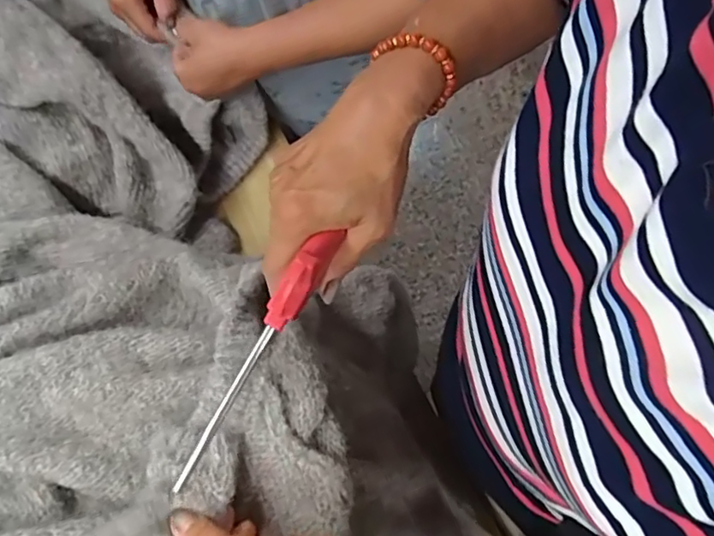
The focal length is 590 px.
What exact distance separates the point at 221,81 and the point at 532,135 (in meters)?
0.40

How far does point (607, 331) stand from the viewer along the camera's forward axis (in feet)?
0.79

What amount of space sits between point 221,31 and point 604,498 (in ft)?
1.71

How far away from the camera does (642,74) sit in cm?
23.0

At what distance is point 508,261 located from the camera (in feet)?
1.04

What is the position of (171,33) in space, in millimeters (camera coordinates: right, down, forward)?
(-201, -255, 638)

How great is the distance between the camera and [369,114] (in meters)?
0.34

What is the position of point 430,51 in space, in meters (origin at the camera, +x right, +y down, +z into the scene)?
(0.043, -0.128, 0.348)

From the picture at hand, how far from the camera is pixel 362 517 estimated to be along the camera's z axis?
43.8 centimetres

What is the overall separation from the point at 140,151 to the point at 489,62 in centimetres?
42.1

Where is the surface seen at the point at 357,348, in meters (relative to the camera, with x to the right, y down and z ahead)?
(0.000, 0.077, 0.568)

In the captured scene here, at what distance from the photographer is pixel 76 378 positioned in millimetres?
410

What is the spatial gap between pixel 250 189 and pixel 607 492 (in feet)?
1.84

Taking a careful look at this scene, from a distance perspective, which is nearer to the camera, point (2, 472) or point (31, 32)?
point (2, 472)

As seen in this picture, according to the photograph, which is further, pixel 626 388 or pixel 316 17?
pixel 316 17

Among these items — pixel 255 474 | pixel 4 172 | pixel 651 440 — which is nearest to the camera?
pixel 651 440

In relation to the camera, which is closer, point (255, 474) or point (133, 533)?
point (133, 533)

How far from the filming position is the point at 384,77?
13.89 inches

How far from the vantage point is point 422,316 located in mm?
1417

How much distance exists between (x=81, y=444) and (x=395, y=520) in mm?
236

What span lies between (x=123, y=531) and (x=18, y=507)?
0.307ft

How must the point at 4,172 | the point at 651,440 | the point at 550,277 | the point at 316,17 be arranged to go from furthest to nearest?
the point at 4,172 → the point at 316,17 → the point at 550,277 → the point at 651,440

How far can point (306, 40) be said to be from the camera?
563 mm
